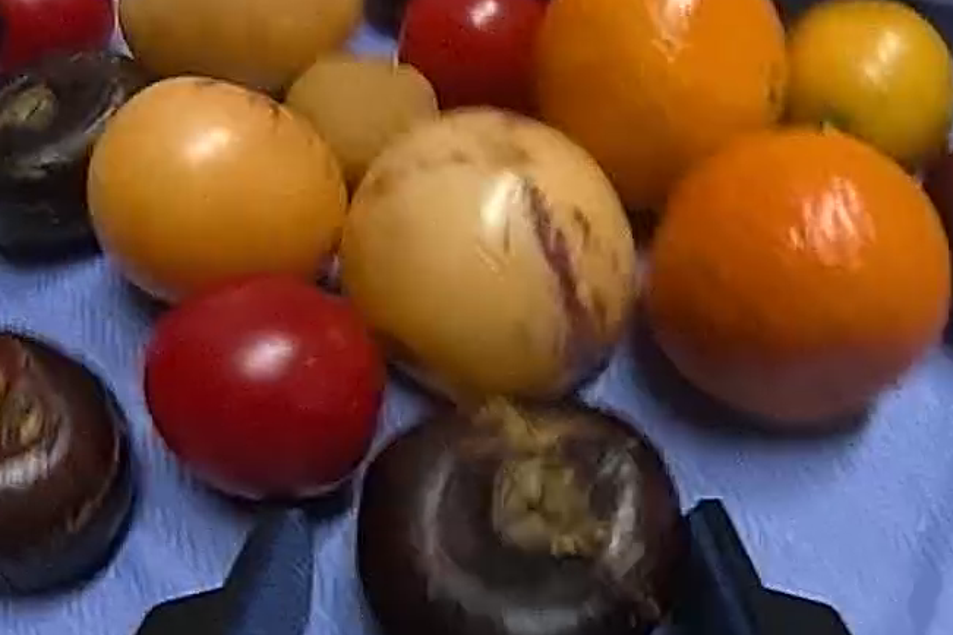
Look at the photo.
Suppose the red tomato at pixel (264, 370) gets flicked horizontally so it crosses the whole picture before leaving. Does it go right or left?
(A) left (B) right
B
Numbering the items starting from the image's right edge, which gets number 1, the orange at pixel (800, 258) or the red tomato at pixel (264, 370)?
(A) the red tomato (B) the orange
B
Which way, right or left in the camera view, would the dark brown fruit at pixel (3, 457) need to slide to close the horizontal gap with the orange at pixel (800, 258)?
(A) left (B) right
B
Plotting raw top-origin pixel (x, y) centers on a standard y-up chart, which point sits nearer the chart's top, the dark brown fruit at pixel (3, 457) or the orange at pixel (800, 258)?
(A) the dark brown fruit (B) the orange
A
If the picture were mirrored top-to-bottom, would the orange at pixel (800, 258) then sit nearer the bottom edge than the red tomato at pixel (264, 370)?
(A) yes (B) no
A
